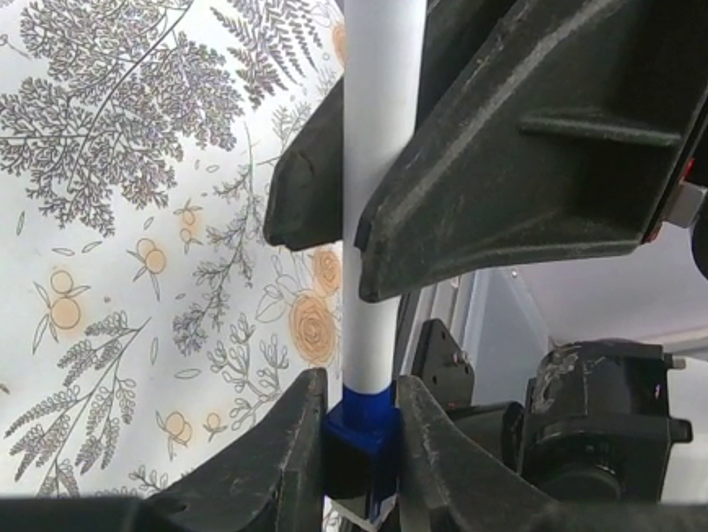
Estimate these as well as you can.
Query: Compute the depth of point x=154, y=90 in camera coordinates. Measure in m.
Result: That's 0.285 m.
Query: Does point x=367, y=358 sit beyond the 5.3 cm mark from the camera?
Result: yep
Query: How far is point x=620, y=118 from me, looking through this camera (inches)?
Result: 4.8 in.
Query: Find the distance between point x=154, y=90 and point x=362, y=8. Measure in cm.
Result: That's roughly 22.9 cm.
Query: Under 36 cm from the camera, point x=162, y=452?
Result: yep
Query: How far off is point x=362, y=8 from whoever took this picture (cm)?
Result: 7.9 cm from the camera.
